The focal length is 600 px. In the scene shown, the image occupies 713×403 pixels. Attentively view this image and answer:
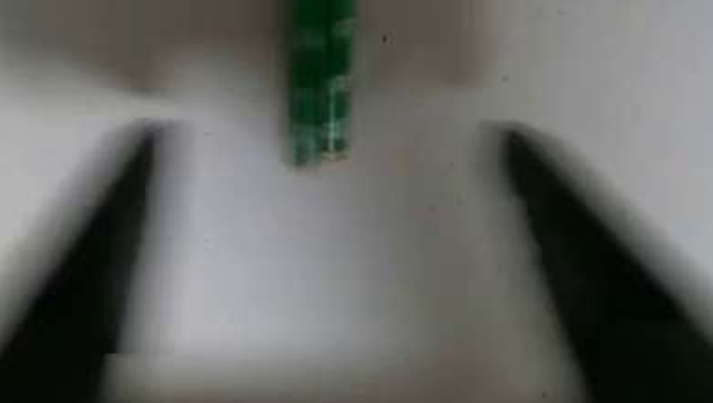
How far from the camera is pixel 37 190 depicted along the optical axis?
14.3 cm

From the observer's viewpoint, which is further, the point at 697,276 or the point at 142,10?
the point at 697,276

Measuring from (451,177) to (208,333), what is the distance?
0.08m

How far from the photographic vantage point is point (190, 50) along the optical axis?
0.13 m

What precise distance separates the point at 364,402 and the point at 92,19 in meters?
0.14

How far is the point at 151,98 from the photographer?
0.439ft

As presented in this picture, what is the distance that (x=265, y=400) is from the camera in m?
0.20

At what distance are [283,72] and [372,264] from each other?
6.1 centimetres

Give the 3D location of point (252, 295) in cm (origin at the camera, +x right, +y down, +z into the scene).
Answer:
(-2.9, 2.6, 17.0)

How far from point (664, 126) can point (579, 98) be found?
2.5 centimetres

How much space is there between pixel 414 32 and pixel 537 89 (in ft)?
0.11

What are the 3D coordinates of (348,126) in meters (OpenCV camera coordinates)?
(-0.002, -0.018, 0.142)

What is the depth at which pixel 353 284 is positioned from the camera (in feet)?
0.57

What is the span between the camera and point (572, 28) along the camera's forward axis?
0.456ft

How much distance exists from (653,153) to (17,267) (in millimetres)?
168

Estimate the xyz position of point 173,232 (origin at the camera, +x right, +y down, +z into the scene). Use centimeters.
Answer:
(-4.7, 0.8, 15.4)

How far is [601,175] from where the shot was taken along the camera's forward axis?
0.535 feet

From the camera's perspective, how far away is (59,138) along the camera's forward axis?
13.6 cm

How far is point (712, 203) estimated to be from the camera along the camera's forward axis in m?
0.17

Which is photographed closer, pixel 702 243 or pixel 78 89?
pixel 78 89
